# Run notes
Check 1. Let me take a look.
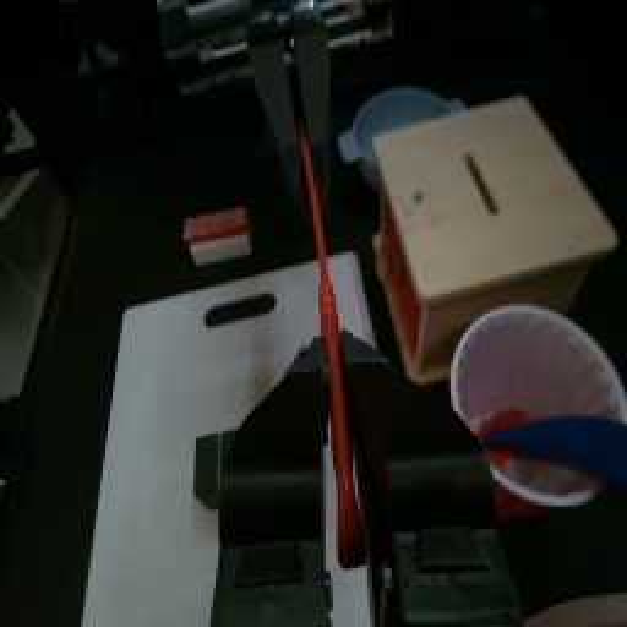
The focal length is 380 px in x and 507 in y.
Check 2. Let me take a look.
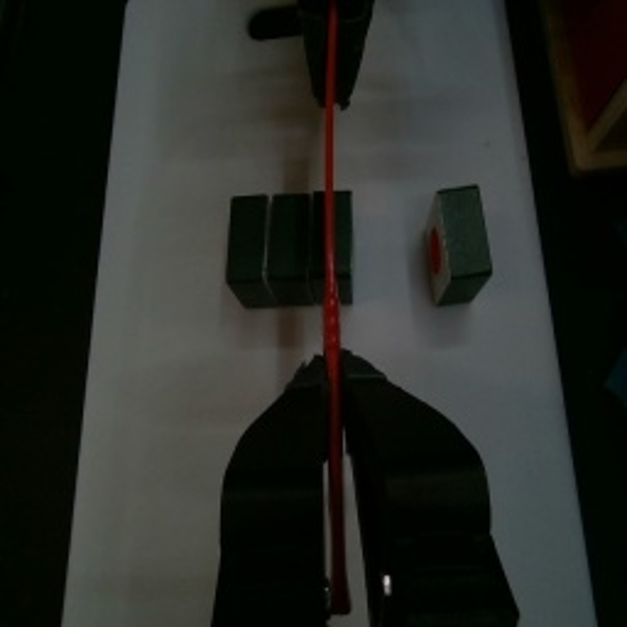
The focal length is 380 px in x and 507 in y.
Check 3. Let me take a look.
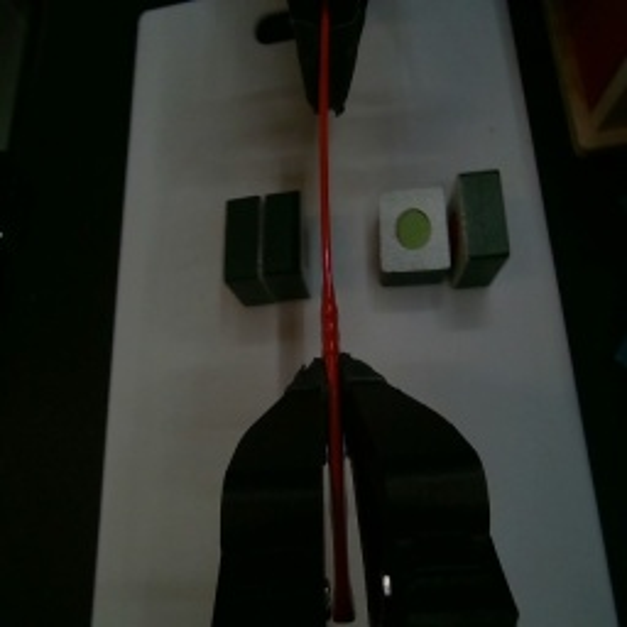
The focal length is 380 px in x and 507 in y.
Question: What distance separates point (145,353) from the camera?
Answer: 8.8 in, roughly.

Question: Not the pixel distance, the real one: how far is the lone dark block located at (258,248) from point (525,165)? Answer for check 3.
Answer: Close to 6.1 in.

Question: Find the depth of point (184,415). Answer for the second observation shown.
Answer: Approximately 8.1 in.

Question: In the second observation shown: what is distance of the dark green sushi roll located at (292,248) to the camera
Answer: Maybe 7.2 in.

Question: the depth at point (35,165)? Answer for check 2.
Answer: That's 9.7 in.

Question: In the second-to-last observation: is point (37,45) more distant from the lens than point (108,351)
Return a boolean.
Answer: true

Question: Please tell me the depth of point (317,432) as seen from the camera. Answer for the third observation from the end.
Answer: About 3.3 in.

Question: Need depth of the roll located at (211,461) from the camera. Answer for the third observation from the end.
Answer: Approximately 11.9 in.

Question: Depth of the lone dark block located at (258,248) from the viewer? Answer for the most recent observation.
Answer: The camera is 7.6 in from the lone dark block located at (258,248).

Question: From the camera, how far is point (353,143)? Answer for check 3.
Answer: Somewhere near 9.3 in.

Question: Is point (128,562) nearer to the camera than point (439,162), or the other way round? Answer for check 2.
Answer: Point (128,562) is nearer the lens.

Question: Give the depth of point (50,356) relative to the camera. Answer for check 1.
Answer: About 15.5 in from the camera.

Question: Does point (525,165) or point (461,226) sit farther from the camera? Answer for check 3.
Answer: That would be point (525,165).

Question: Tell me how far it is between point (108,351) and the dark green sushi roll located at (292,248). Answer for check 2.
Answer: They're about 4.7 in apart.

